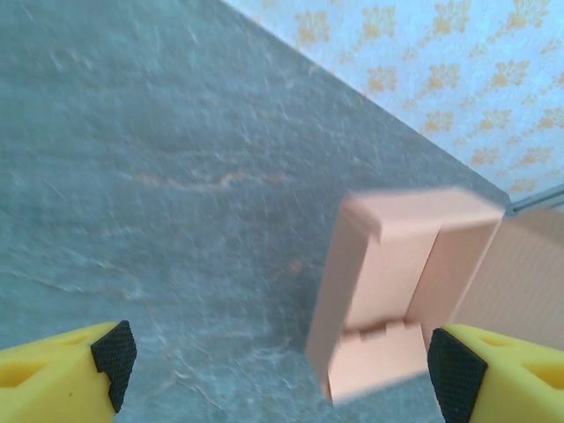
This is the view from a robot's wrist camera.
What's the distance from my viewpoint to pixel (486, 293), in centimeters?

I'd estimate 25.6cm.

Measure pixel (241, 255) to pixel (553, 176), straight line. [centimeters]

I get 72.1cm.

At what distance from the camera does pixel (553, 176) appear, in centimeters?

Looks like 70.8cm.

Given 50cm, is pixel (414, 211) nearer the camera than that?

yes

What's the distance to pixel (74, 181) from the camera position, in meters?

Maybe 0.271m.

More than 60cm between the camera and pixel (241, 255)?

no

